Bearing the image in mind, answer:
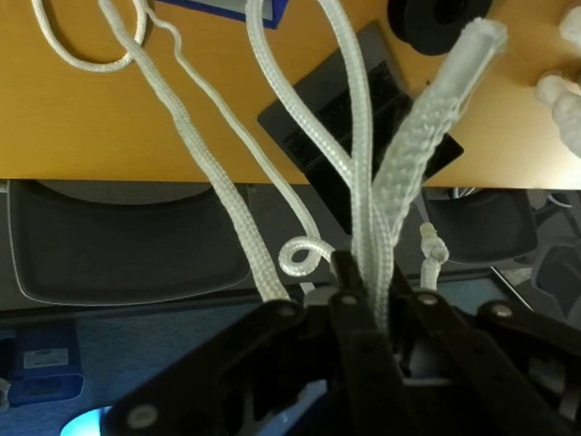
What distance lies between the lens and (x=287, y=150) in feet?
3.35

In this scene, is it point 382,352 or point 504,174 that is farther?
point 504,174

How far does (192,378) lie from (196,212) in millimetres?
984

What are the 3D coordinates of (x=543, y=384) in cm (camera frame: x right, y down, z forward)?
(6.3, 4.2, 11.2)

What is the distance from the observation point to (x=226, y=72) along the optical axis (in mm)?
853

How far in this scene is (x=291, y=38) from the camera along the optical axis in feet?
2.80

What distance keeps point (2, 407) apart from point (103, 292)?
1.76 meters

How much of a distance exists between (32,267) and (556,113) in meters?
1.18

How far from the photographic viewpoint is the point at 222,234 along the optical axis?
1057 millimetres

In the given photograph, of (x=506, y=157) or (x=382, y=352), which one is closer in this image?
(x=382, y=352)

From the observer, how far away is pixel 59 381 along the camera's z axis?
215.3 centimetres

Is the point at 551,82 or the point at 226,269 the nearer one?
the point at 226,269

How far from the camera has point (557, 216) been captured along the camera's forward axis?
2.33m

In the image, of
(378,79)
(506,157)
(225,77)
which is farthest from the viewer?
(506,157)

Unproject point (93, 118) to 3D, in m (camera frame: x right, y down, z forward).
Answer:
(-0.364, -0.183, 0.815)

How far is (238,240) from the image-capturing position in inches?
41.52

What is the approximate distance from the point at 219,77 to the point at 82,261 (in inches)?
17.69

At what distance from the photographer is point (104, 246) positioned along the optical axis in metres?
0.91

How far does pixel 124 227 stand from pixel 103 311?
73.14 inches

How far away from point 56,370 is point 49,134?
1768 millimetres

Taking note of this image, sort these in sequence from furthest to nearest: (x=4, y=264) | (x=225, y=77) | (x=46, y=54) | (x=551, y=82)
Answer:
1. (x=4, y=264)
2. (x=551, y=82)
3. (x=225, y=77)
4. (x=46, y=54)

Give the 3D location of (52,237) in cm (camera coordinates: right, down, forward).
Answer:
(-46.0, 3.7, 85.2)

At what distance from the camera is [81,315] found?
2521mm
